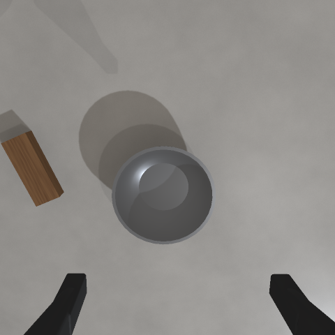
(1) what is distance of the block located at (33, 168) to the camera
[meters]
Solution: Estimated at 0.291 meters.
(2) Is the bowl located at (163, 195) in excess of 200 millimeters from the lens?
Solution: Yes
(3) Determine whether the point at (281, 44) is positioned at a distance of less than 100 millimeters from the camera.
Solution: No
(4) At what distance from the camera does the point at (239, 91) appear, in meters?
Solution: About 0.290 meters.
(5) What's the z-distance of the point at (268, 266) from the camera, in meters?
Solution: Depth: 0.336 meters.
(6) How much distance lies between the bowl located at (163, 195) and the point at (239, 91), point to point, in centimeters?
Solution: I'd say 12.0 centimeters.
